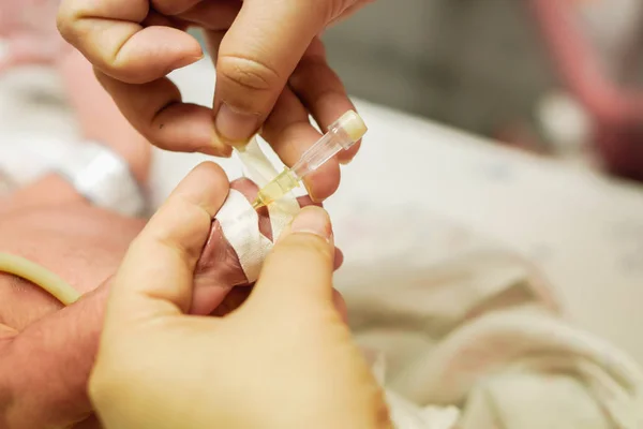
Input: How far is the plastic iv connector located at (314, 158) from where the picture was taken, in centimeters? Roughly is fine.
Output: ~32 cm
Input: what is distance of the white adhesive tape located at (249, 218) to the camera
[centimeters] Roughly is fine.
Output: ~31 cm
